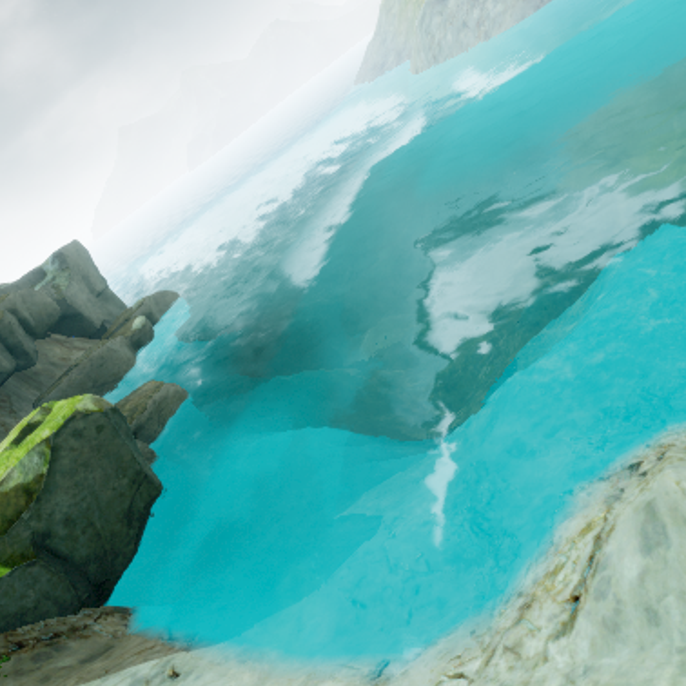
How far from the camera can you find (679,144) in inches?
916

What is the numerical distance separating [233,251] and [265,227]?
475cm

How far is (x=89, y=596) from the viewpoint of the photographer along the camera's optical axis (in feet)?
31.1

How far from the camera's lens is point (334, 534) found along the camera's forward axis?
9464 millimetres

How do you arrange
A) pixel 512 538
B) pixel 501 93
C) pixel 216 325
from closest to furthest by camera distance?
1. pixel 512 538
2. pixel 501 93
3. pixel 216 325

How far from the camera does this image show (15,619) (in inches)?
341

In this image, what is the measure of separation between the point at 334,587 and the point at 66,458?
197 inches

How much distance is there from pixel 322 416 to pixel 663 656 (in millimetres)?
15697

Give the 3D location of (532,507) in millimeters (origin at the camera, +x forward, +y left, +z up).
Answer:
(6813, -2162, -1865)

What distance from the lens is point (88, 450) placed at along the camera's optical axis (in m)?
9.84

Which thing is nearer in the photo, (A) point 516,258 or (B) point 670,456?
(B) point 670,456

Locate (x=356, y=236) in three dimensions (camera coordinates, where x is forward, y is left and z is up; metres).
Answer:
(40.60, -0.92, 7.54)

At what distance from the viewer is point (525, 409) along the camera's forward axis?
27.5 ft

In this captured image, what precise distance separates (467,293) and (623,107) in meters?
10.8

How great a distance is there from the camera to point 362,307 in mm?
33483

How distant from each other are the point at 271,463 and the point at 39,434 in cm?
503

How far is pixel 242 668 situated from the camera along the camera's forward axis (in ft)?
23.2

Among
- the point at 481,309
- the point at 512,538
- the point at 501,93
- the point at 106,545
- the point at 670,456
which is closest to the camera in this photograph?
the point at 670,456

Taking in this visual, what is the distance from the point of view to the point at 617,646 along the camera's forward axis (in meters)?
4.54

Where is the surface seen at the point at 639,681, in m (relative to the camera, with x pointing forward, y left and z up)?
(4.08, -1.99, -2.26)

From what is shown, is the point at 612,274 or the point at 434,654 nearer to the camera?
the point at 434,654

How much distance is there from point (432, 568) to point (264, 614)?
2590 mm

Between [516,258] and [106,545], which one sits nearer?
[106,545]
